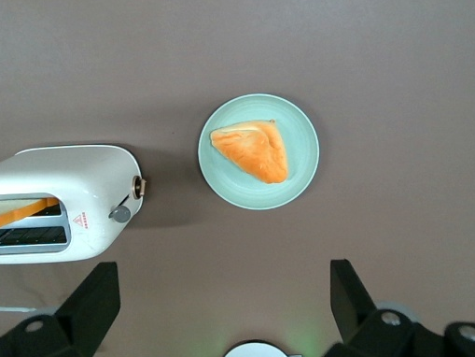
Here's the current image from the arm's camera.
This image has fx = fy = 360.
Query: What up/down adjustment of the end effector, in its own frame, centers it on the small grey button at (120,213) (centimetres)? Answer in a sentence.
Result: In the gripper's own frame, the vertical correction needed to align with the small grey button at (120,213) is 9.7 centimetres down.
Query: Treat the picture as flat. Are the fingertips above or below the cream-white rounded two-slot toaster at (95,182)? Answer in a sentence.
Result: In the picture, the fingertips are below the cream-white rounded two-slot toaster at (95,182).
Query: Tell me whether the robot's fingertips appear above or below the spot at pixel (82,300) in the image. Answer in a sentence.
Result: The robot's fingertips appear above the spot at pixel (82,300) in the image.
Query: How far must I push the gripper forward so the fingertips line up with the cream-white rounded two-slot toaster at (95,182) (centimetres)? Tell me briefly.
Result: 32.7 centimetres from the fingertips.
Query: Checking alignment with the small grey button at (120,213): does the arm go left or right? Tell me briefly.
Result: Going by the photo, left.
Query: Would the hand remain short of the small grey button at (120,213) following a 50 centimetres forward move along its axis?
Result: No
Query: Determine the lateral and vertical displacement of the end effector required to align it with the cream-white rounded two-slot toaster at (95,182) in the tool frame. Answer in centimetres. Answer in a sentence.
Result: Go 20.3 centimetres to the left and 5.5 centimetres down.
